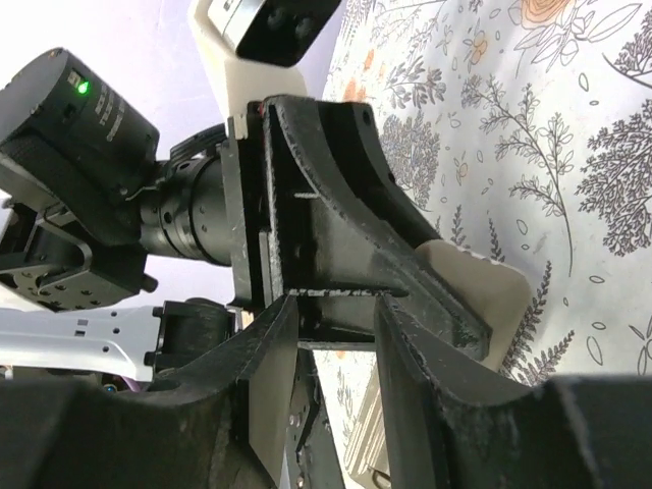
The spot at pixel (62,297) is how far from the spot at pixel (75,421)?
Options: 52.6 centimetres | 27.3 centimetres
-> 27.3 centimetres
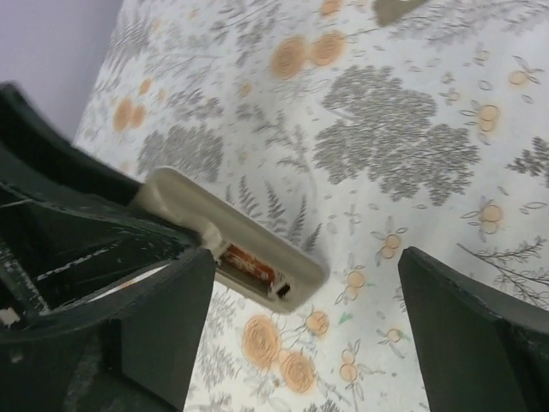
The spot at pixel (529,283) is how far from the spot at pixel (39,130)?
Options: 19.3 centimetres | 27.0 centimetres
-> 27.0 centimetres
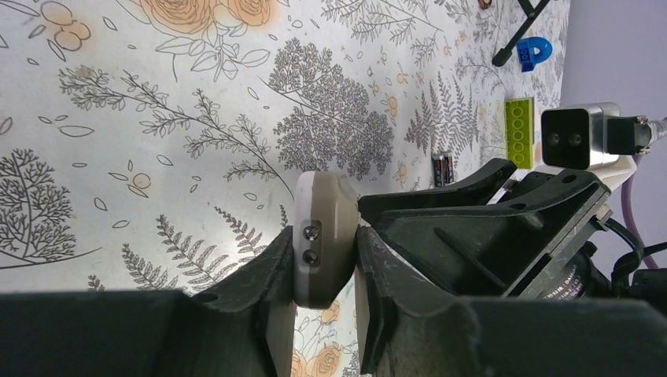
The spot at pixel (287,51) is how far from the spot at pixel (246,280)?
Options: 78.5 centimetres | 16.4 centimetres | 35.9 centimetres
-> 16.4 centimetres
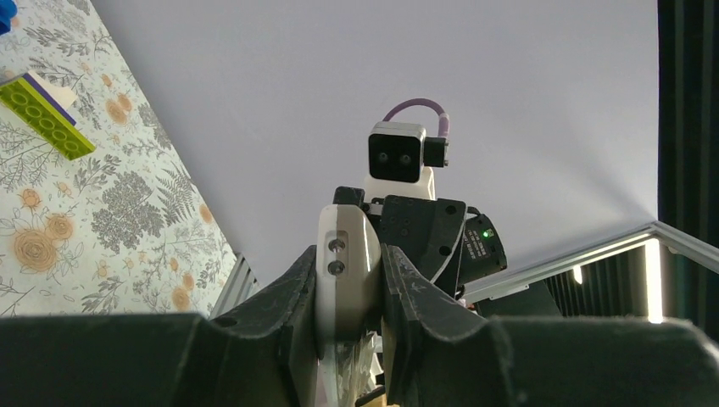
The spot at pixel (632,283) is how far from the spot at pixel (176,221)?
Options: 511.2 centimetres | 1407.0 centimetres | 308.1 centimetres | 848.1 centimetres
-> 308.1 centimetres
